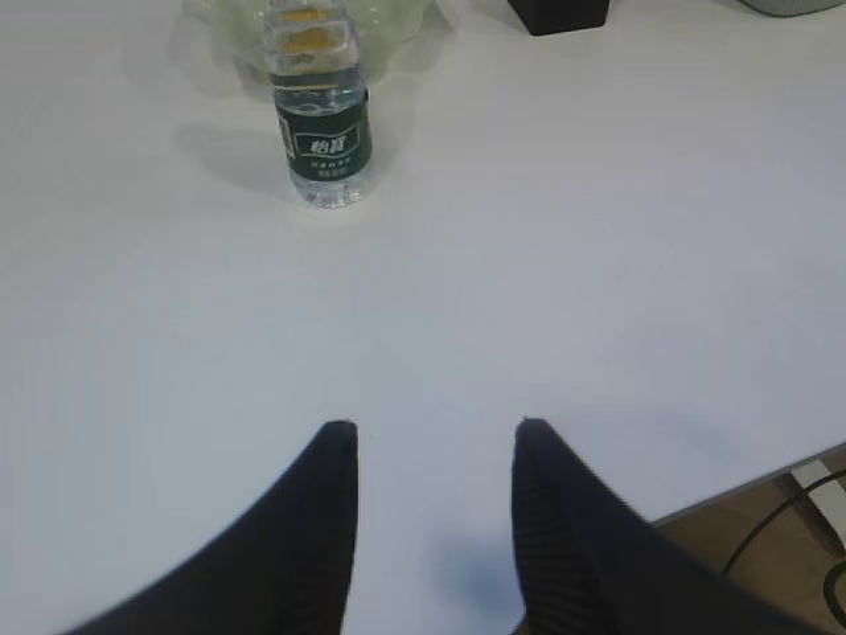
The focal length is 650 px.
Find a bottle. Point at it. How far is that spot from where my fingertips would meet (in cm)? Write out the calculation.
Where the fingertips would meet: at (435, 467), depth ≈ 12.0 cm
Bottle: at (312, 49), depth ≈ 37.8 cm
Forward = object depth − fingertip depth = 37.8 − 12.0 = 25.8 cm
Right of the fingertips ≈ -6.6 cm
Down from the fingertips ≈ -17.4 cm
Straight-line distance = √(forward² + right² + down²) = √(25.8² + (-6.6)² + (-17.4)²) = 31.8 cm
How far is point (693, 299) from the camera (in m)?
0.41
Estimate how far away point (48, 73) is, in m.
0.57
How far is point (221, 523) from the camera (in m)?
0.33
